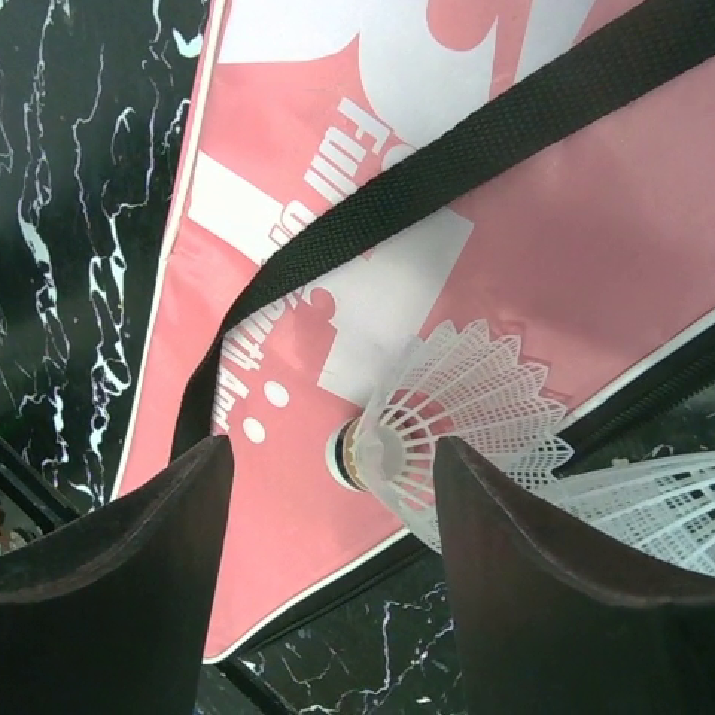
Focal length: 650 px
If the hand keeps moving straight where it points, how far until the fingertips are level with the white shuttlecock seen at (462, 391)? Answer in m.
0.044 metres.
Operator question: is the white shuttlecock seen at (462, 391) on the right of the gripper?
Yes.
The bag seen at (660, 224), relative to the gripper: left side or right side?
Right.
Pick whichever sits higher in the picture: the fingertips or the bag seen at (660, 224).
The bag seen at (660, 224).
